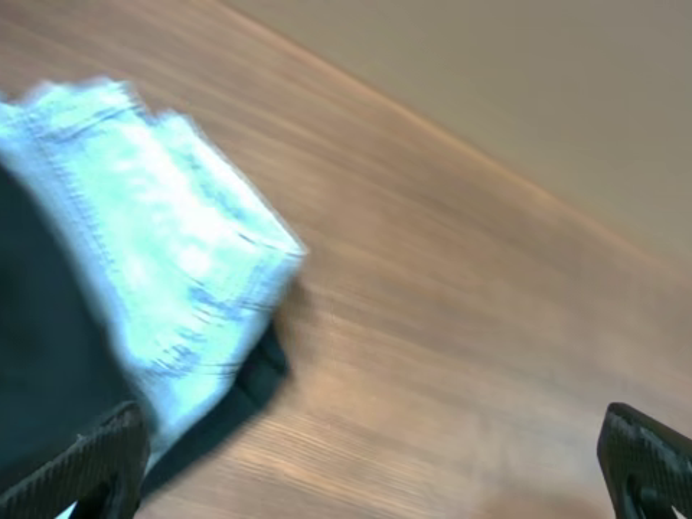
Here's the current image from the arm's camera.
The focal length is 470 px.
Q1. How far is the dark cloth at <19, 376> from the end of the gripper fingers? Tell me briefly.
A1. The dark cloth at <19, 376> lies roughly 10 inches from the fingertips.

